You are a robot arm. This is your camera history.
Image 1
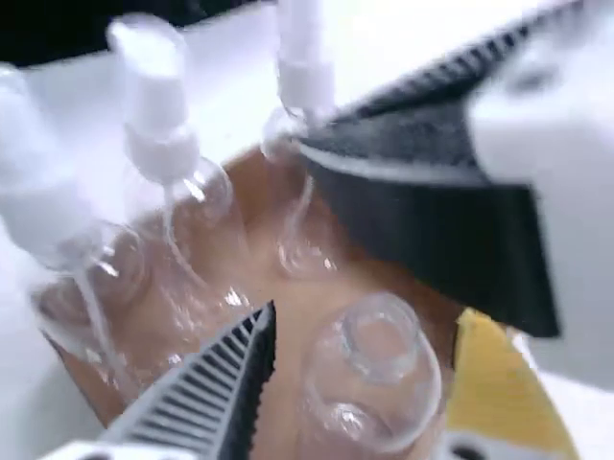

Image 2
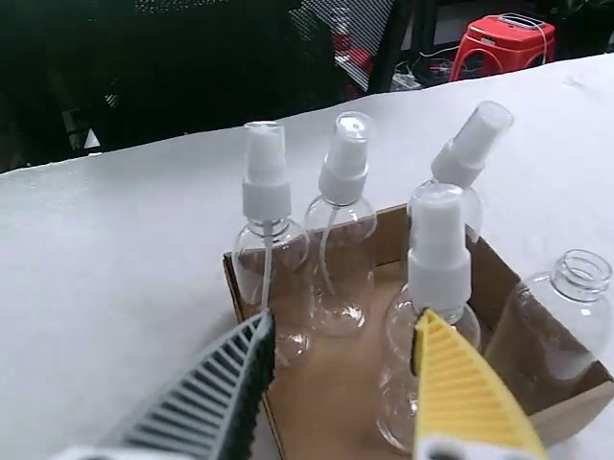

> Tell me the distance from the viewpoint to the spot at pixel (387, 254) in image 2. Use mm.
339
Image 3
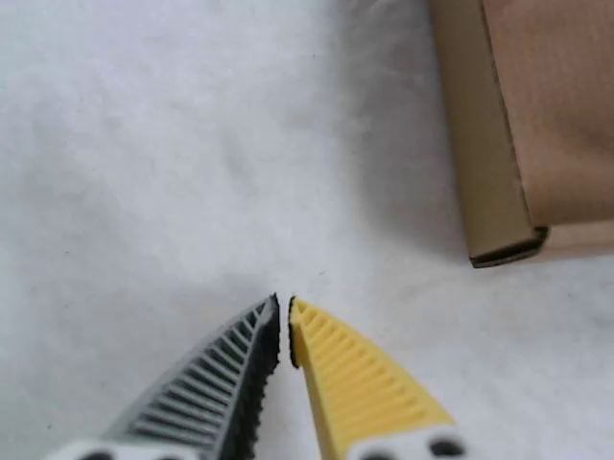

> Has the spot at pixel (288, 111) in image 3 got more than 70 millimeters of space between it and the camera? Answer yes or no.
Yes.
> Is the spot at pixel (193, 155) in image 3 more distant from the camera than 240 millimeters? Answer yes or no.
No.
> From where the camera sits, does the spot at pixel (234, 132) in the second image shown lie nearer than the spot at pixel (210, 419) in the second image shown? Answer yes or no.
No.
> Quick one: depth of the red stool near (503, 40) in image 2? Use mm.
1521
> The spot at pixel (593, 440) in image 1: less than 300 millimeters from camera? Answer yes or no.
Yes.
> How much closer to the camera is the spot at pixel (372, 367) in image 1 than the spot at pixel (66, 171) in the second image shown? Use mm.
244
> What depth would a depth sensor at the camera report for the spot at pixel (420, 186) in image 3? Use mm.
158
